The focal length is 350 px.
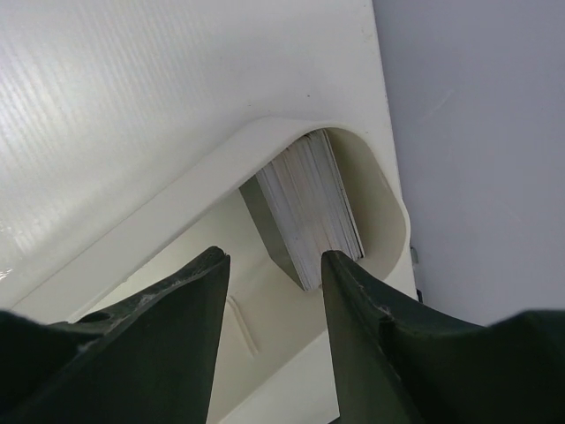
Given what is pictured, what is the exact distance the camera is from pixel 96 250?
0.631 feet

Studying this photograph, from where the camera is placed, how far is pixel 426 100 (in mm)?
275

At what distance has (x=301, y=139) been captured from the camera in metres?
0.178

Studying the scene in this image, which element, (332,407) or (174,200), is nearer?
(174,200)

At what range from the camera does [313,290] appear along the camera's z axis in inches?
8.30

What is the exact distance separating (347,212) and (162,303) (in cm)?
14.1

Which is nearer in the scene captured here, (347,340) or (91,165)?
(347,340)

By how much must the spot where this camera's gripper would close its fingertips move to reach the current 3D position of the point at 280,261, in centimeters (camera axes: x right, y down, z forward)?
(0.3, 1.5, 7.9)

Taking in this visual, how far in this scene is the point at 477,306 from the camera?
1.077ft

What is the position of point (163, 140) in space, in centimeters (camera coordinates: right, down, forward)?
(-6.9, -4.1, 20.6)

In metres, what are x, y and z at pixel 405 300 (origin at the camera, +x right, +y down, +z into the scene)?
(0.031, 0.023, 0.086)

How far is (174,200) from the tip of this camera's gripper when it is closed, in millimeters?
66

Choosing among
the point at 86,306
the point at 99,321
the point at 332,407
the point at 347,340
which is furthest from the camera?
the point at 332,407

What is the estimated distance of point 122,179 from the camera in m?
0.203

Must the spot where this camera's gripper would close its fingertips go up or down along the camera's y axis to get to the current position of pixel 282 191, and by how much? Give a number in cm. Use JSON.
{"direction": "up", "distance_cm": 2.8}

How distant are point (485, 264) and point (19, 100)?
13.78 inches

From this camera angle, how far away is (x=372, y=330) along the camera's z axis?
0.072 metres

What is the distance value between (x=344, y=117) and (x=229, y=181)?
0.415 feet

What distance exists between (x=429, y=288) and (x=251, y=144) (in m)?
0.272

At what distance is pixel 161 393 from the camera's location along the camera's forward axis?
0.068 m

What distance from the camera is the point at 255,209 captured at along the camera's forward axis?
0.714 feet

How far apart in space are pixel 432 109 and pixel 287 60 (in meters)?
0.130

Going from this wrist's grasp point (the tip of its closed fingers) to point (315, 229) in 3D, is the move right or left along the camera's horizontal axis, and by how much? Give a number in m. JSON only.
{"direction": "right", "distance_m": 0.023}

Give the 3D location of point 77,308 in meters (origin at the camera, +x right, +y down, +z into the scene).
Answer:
(-0.084, 0.041, 0.142)

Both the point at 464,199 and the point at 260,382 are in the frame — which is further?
the point at 464,199

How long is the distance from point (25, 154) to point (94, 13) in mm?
83

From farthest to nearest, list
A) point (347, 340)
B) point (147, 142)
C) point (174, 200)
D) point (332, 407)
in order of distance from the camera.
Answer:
point (332, 407), point (147, 142), point (174, 200), point (347, 340)
